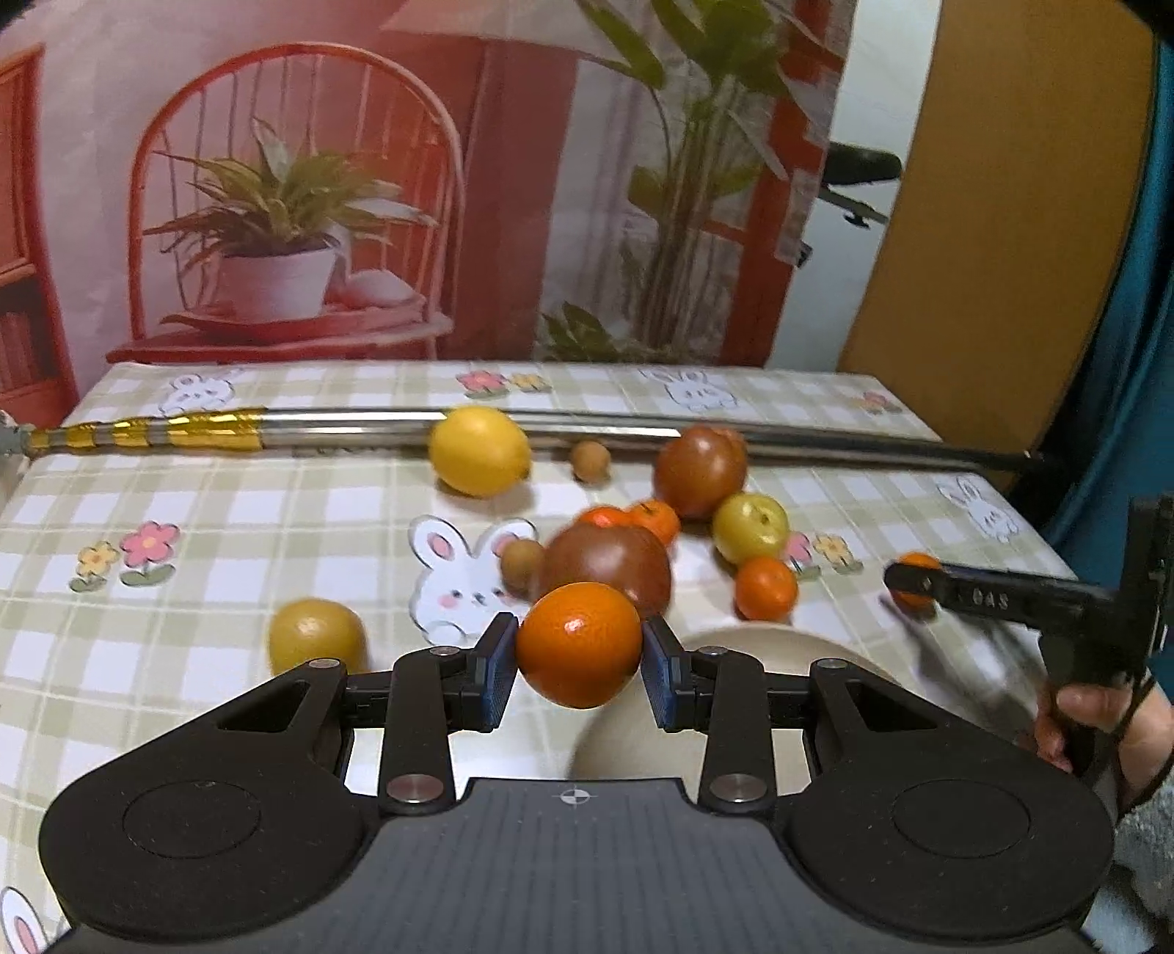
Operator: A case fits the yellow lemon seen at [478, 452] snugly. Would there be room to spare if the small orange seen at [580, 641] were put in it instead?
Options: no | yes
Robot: yes
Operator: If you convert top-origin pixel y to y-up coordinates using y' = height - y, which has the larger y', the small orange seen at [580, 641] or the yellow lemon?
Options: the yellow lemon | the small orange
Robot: the yellow lemon
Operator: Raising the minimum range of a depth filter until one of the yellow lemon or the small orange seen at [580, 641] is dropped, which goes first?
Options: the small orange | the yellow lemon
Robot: the small orange
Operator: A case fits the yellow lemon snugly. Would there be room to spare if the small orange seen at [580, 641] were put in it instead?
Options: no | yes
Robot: yes
